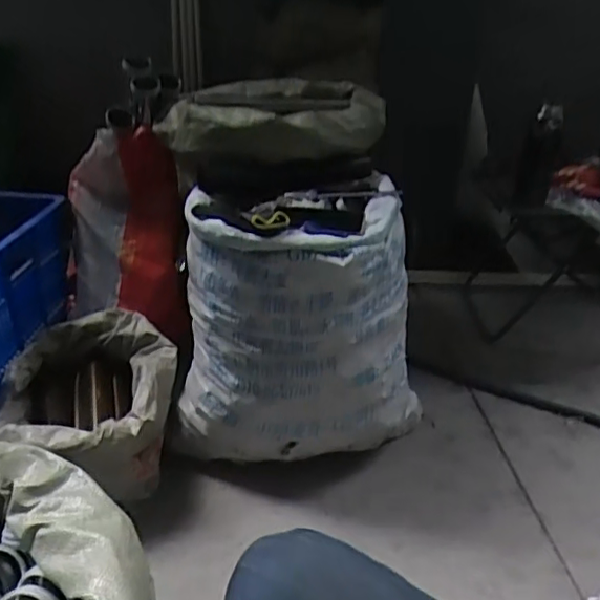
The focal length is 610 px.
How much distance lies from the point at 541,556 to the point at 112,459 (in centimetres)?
75.5

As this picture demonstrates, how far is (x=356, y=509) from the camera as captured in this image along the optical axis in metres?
1.11

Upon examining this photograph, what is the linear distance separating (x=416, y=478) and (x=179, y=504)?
0.46 m

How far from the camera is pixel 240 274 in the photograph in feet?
3.28

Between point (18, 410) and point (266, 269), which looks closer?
point (266, 269)

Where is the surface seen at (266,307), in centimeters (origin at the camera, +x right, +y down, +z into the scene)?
(-5.4, 1.3, 100.2)

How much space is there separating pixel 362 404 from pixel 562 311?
0.70m

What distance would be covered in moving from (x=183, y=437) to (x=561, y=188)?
100.5cm

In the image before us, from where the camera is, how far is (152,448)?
1.10 meters

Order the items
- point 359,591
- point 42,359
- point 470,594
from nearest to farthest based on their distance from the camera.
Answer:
point 359,591 → point 470,594 → point 42,359

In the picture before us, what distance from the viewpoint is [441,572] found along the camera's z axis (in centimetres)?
100.3

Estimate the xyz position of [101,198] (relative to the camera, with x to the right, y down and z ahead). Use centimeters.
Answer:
(-46.0, -23.4, 141.6)

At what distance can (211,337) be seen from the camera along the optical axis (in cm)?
108.3

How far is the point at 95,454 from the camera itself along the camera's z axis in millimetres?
1070

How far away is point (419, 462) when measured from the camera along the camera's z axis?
1225 millimetres

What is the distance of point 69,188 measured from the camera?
4.723ft

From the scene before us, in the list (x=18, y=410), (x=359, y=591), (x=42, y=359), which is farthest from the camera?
(x=42, y=359)

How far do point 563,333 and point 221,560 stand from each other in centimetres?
102.0

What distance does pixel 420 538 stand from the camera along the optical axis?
1.06m

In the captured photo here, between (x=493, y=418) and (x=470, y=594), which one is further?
(x=493, y=418)

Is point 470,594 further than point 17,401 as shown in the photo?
No

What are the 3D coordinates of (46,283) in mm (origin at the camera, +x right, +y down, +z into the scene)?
(-570, -37, 1376)

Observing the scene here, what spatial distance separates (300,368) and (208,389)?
0.656 ft
